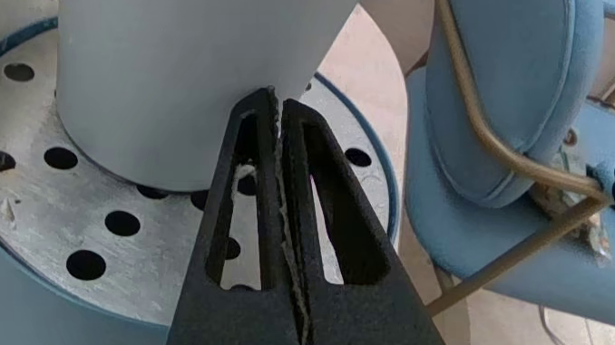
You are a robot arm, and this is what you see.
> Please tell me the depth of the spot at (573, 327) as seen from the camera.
131 cm
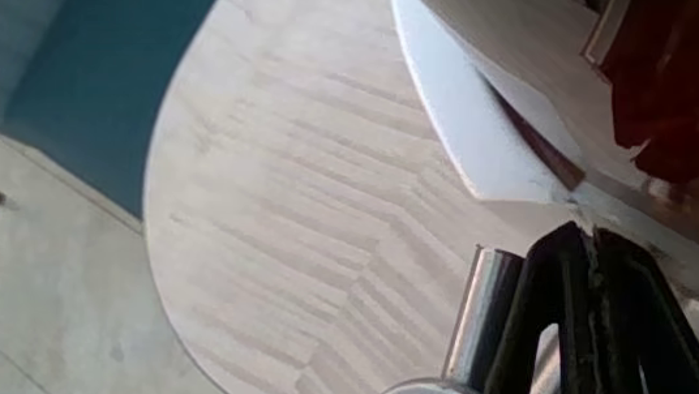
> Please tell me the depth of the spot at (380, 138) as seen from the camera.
45 cm
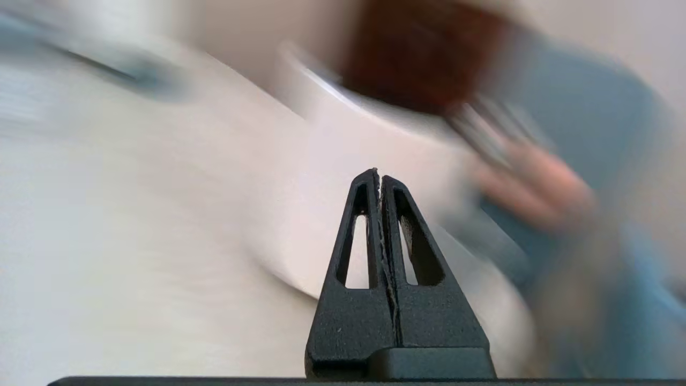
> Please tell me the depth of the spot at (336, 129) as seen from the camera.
33 cm
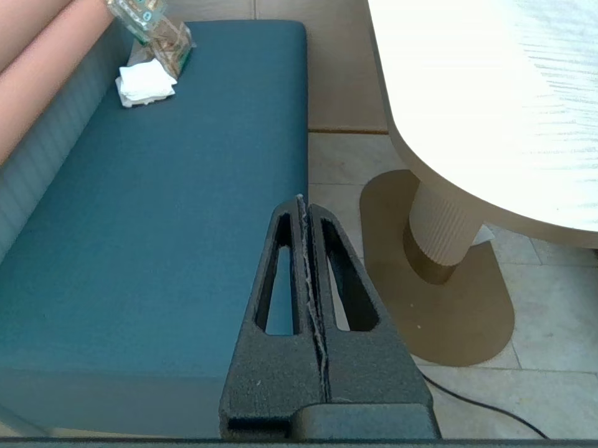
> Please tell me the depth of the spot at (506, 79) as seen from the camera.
51 cm
